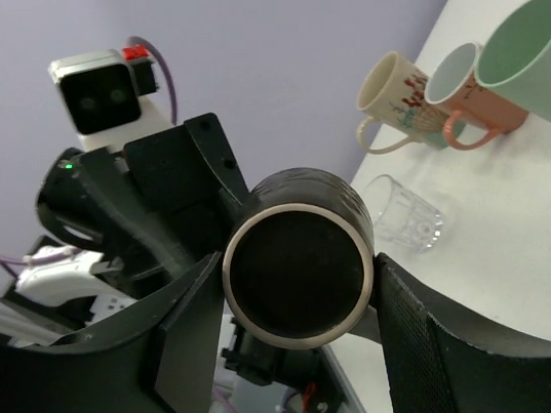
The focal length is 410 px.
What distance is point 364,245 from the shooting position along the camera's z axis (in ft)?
0.397

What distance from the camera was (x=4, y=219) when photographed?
78.0 cm

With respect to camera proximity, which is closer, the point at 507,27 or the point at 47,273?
the point at 507,27

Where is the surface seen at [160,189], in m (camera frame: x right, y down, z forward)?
(-0.065, -0.010, 0.234)

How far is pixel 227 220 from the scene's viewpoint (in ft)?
0.807

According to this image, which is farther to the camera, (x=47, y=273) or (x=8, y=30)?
(x=8, y=30)

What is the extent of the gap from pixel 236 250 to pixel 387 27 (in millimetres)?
828

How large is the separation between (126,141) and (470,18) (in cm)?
66.3

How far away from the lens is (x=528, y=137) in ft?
1.413

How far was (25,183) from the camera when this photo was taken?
2.536 ft

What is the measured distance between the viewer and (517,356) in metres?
0.044

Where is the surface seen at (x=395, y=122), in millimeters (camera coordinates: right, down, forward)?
(167, -117, 549)

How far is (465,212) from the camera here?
0.474 meters

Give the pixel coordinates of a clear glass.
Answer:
(402, 214)

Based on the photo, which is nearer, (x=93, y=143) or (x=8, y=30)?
(x=93, y=143)

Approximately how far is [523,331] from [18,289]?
0.547m

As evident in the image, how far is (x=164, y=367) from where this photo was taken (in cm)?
8.2

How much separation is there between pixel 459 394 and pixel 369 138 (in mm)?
824
